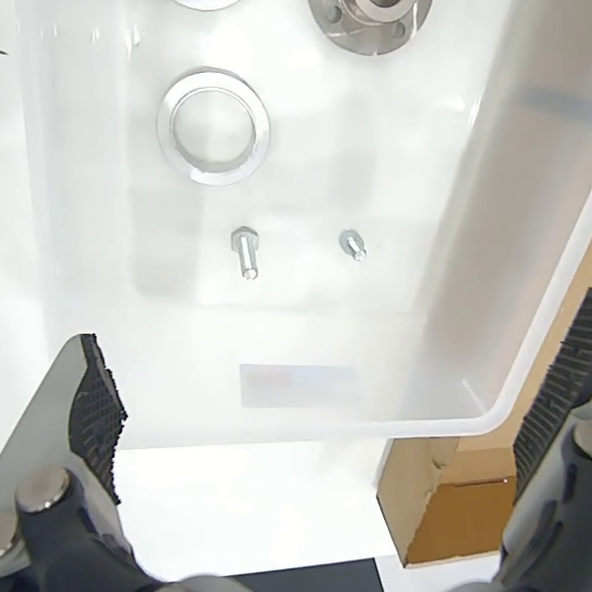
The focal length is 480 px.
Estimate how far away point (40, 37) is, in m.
0.124
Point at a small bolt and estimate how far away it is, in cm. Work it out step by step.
Location: (242, 238)
Opposite edges: (245, 227), (245, 278)
Apparent size = 278 − 227 = 51 px
True size ≈ 2.7 cm
Depth = focal length × true size ÷ apparent size = 480 × 2.7 ÷ 51 = 25.4 cm
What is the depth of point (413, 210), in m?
0.268
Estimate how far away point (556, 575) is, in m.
0.064
